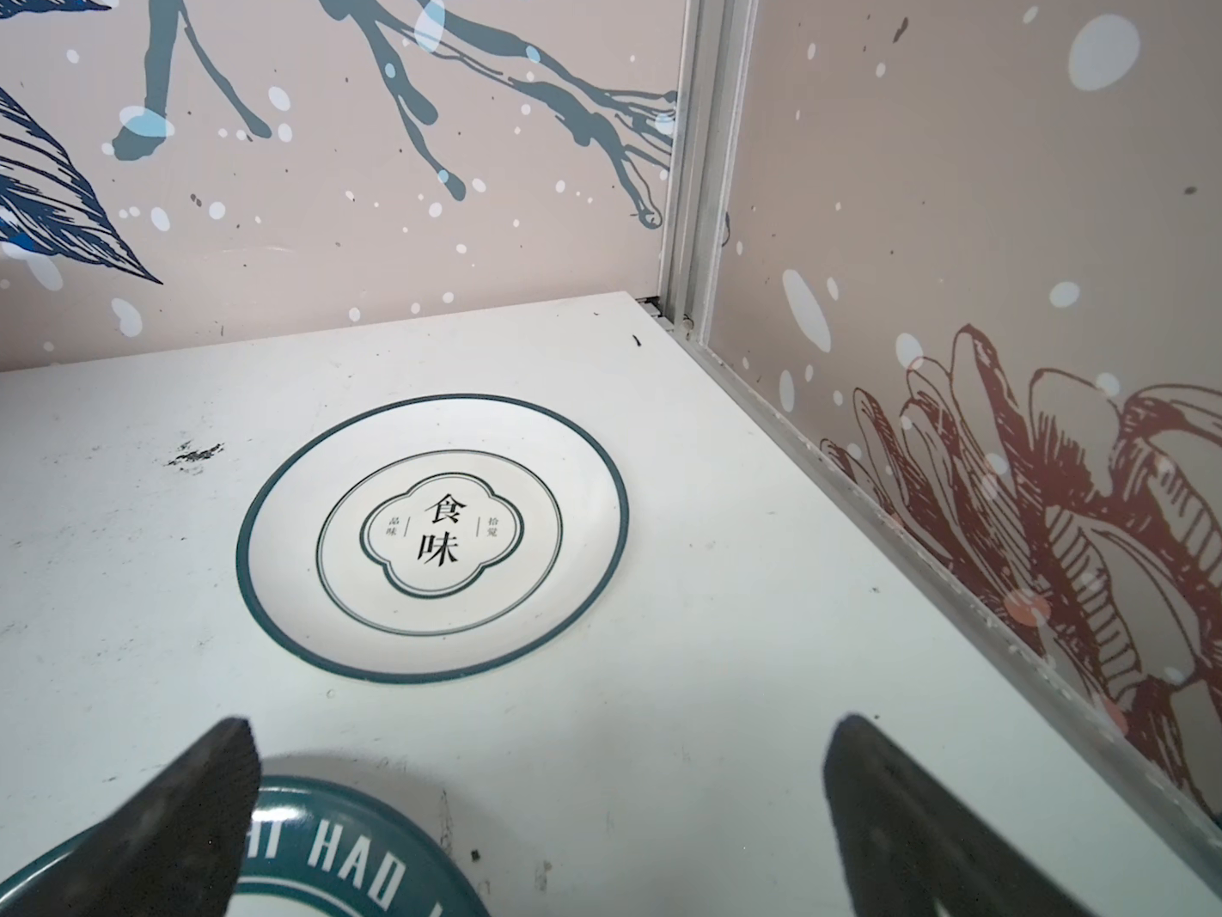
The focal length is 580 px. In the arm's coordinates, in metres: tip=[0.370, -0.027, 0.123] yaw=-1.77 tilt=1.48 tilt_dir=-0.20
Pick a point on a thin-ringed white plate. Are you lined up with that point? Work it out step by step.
Thin-ringed white plate: pixel (434, 538)
Spot straight below the gripper: below the picture
Error right in the picture: about -0.052 m
Error up in the picture: about 0.160 m
Picture right, in the arm's axes = (cos(yaw), sin(yaw)) = (cos(-1.77), sin(-1.77)) = (-0.198, -0.980)
Picture up, in the arm's axes = (-sin(yaw), cos(yaw)) = (0.980, -0.198)
Move = error right * picture right + error up * picture up = -0.052 * (-0.198, -0.980) + 0.160 * (0.980, -0.198) = (0.167, 0.019) m
Target = tip + move = (0.370, -0.027) + (0.167, 0.019) = (0.537, -0.008) m
Distance to move = sqrt(0.167^2 + 0.019^2) = 0.168 m
Lined up (within 0.02 m)? 0.168 >= 0.02, so no
